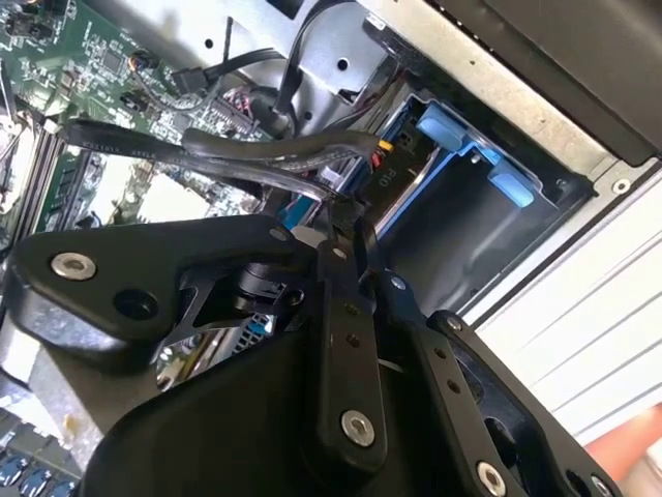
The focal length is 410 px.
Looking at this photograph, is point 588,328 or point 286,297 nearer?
point 286,297

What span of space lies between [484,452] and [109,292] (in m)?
0.069

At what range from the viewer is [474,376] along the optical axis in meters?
0.102

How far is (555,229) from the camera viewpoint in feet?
0.458

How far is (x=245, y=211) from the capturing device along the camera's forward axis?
31.4cm

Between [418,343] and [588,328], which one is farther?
[588,328]

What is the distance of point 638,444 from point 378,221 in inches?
20.75

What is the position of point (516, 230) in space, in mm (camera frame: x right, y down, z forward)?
(78, -7, 169)

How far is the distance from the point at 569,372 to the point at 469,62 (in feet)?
1.144

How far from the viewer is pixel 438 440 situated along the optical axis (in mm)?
70

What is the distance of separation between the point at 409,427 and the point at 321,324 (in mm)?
26

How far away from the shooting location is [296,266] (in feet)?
0.356

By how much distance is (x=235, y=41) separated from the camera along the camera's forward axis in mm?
261

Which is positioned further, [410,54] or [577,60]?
[410,54]

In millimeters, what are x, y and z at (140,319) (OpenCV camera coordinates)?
(-32, 12, 69)

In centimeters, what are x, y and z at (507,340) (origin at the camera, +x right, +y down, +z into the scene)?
(15.7, 8.2, 36.1)

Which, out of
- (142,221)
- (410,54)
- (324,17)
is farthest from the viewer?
(142,221)

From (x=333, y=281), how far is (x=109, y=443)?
0.058 meters

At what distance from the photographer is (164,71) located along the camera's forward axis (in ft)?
0.906

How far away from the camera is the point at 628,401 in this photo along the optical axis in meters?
0.374

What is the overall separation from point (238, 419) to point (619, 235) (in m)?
0.336

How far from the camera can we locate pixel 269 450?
0.204 ft

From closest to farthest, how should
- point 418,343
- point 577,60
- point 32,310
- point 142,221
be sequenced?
point 32,310 < point 418,343 < point 577,60 < point 142,221
